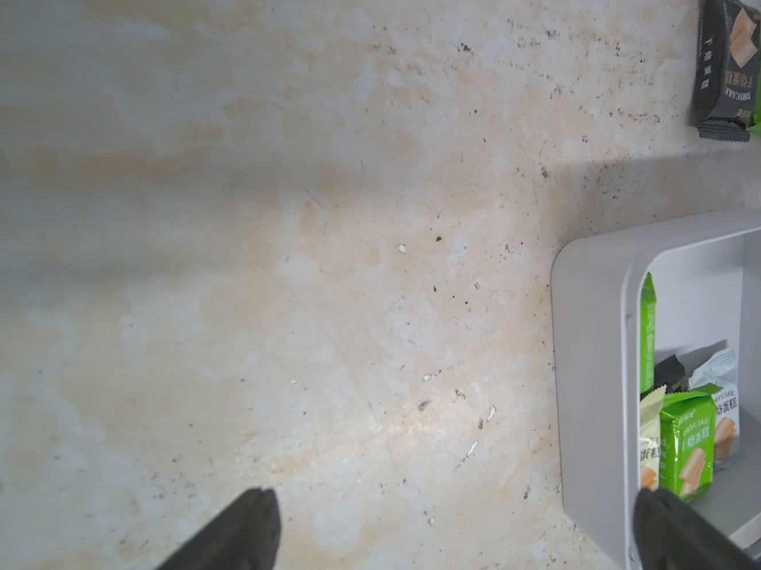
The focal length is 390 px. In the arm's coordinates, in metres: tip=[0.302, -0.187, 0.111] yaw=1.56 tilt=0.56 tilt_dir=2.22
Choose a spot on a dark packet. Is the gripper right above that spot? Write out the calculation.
Dark packet: at (729, 32)
Where the gripper would land: (346, 357)
Error right in the picture ≈ 0.237 m
Error up in the picture ≈ 0.167 m
Picture right, in the arm's axes = (cos(yaw), sin(yaw)) = (cos(1.56), sin(1.56)) = (0.011, 1.000)
Picture up, in the arm's axes = (-sin(yaw), cos(yaw)) = (-1.000, 0.011)
Move = error right × picture right + error up × picture up = 0.237 × (0.011, 1.000) + 0.167 × (-1.000, 0.011) = (-0.164, 0.239) m
Goal = tip + move = (0.302, -0.187) + (-0.164, 0.239) = (0.138, 0.052) m
Length of the move = √((-0.164)² + 0.239²) = 0.290 m
Lined up (within 0.02 m)? 0.290 ≥ 0.02, so no
